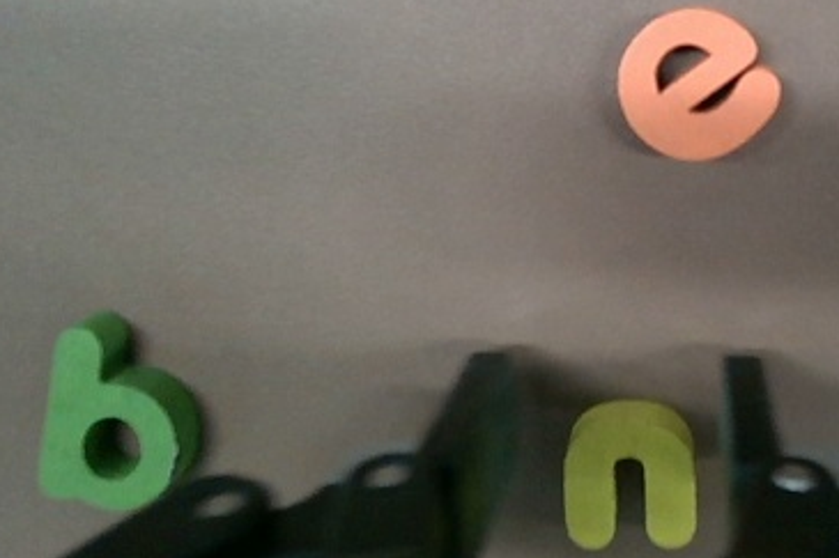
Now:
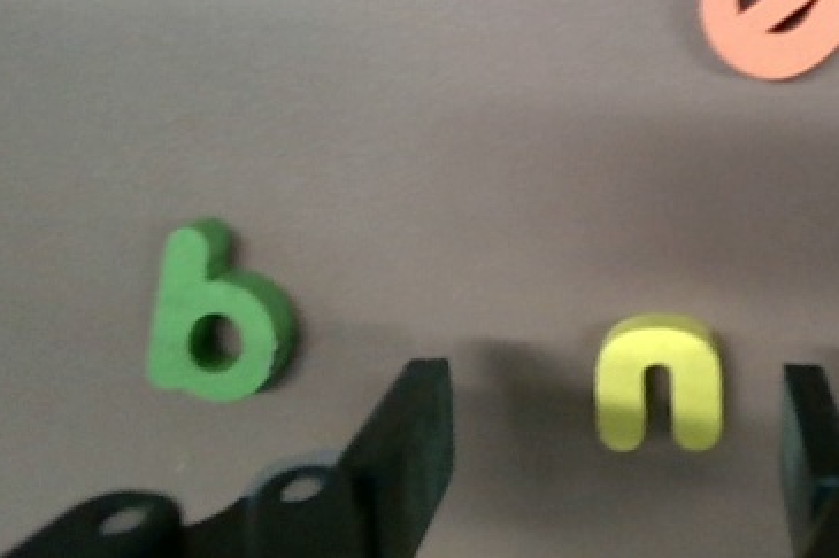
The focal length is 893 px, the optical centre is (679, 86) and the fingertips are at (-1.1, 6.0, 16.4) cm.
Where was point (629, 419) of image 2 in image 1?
[600, 515]
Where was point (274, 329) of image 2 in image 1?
[175, 432]
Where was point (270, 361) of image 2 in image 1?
[171, 466]
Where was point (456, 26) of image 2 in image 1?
[366, 104]
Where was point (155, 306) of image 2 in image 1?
[46, 412]
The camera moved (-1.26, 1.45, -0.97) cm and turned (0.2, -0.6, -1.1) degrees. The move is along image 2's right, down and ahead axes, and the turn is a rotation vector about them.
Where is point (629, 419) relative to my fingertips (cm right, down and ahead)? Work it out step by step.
Same point in image 1: (600, 515)
Lens distortion: small
With the camera's turn undone = (600, 515) rotated by (-0.2, 0.6, 1.1) degrees = (601, 517)
Parallax in y = 517 - 419 = 98 px
Pixels from centre = 517 - 86 = 431 px
Depth = (focal length · move down - pixels from centre · move ahead) / parallax = (893 · 1.45 - 431 · (-0.97)) / 98 = (1294.85 - (-418.07)) / 98 = 1712.92 / 98 = 17.5 cm
Right of the camera = (x - centre x) · depth / focal length = (629 - 679) · 17.5 / 893 = -1.0 cm
Down from the camera = (y - centre y) · depth / focal length = (419 - 86) · 17.5 / 893 = 6.5 cm
Offset = (right, down, depth) - fingertips = (-1.0, 6.5, 17.5) - (-1.1, 6.0, 16.4) = (0.1, 0.5, 1.1) cm
Between the fingers? maybe
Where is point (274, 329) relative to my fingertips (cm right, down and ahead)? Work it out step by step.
Same point in image 1: (175, 432)
Lens distortion: small
With the camera's turn undone = (175, 432) rotated by (-0.2, 0.6, 1.1) degrees = (180, 424)
Parallax in y = 424 - 329 = 95 px
Pixels from centre = 424 - 86 = 338 px
Depth = (focal length · move down - pixels from centre · move ahead) / parallax = (893 · 1.45 - 338 · (-0.97)) / 95 = (1294.85 - (-327.86)) / 95 = 1622.71 / 95 = 17.1 cm
Right of the camera = (x - centre x) · depth / focal length = (274 - 679) · 17.1 / 893 = -7.8 cm
Down from the camera = (y - centre y) · depth / focal length = (329 - 86) · 17.1 / 893 = 4.7 cm
Offset = (right, down, depth) - fingertips = (-7.8, 4.7, 17.1) - (-1.1, 6.0, 16.4) = (-6.7, -1.3, 0.7) cm
Between the fingers? no
